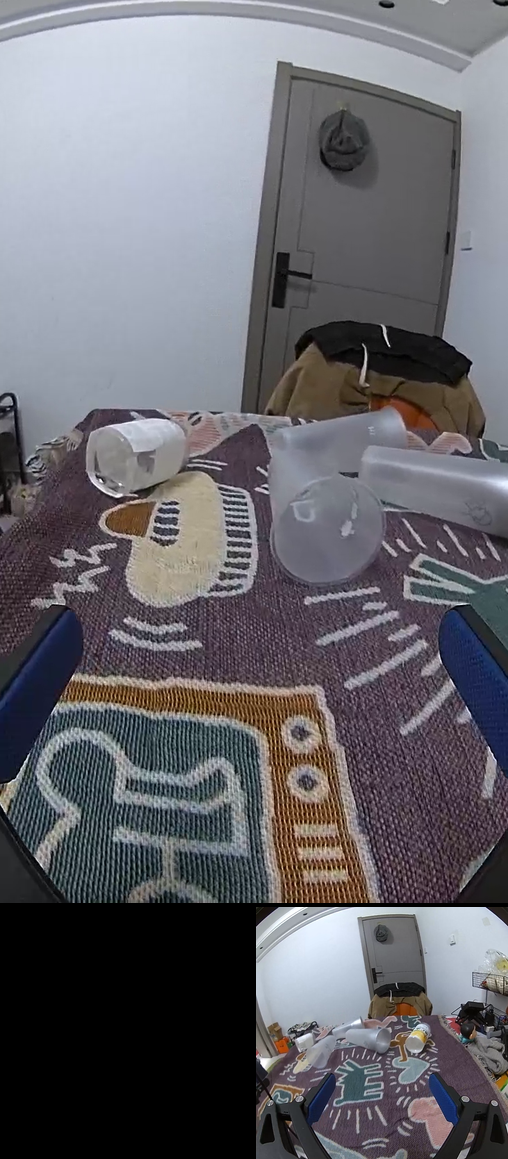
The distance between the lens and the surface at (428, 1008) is 1.0 metres.
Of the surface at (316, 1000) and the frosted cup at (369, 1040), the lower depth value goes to the frosted cup at (369, 1040).
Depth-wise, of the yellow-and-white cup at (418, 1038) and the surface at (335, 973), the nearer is the yellow-and-white cup at (418, 1038).
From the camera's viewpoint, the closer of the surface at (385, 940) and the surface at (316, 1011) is the surface at (385, 940).
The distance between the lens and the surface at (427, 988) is 1.7 metres.
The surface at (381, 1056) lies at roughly 0.4 metres from the camera.
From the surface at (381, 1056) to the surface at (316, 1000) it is 1.9 metres.
